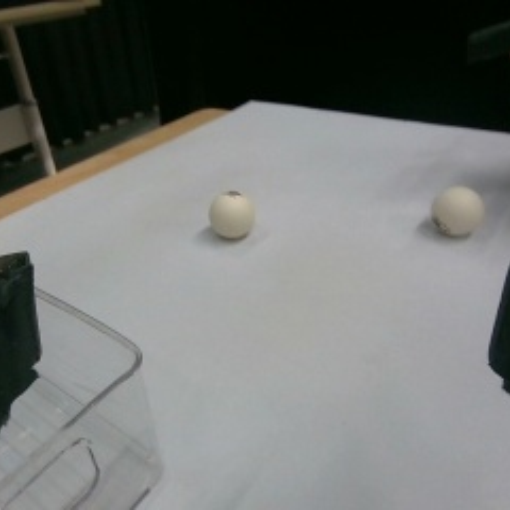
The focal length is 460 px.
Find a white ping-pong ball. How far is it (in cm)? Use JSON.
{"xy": [232, 211], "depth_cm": 38.8}
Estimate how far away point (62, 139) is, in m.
2.244
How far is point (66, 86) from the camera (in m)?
2.168
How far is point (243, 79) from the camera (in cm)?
149.0
